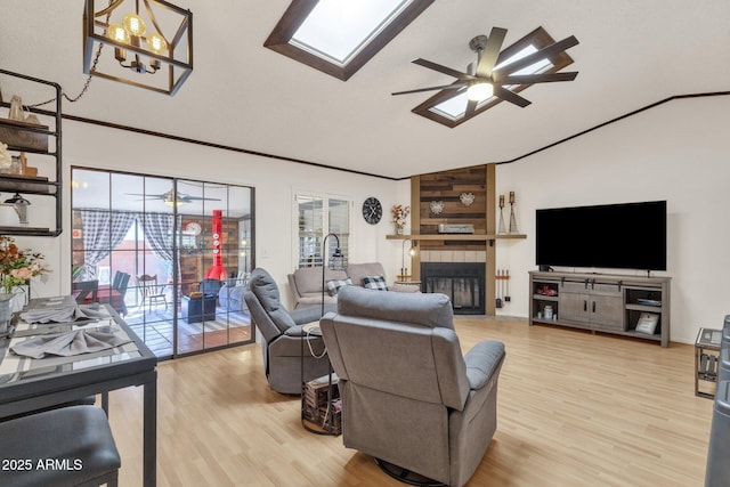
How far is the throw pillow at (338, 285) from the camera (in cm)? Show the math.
Edge pixels: (327, 292), (349, 277)
Physical size: about 40.5 cm
Size in the image = sqrt((349 - 327)^2 + (292 - 277)^2) = 27 px
Focal length: about 350 px
Distance from the camera = focal length * physical size / size in the image = 350 * 40.5 / 27 = 525.0 cm
